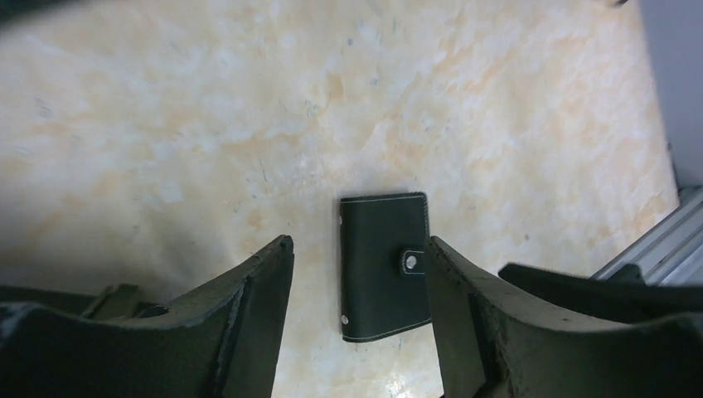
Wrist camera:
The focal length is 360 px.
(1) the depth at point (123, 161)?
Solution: Around 0.210 m
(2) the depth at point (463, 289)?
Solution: Around 0.095 m
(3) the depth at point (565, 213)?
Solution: Around 0.382 m
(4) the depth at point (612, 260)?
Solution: Around 0.419 m
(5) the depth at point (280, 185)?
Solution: Around 0.251 m
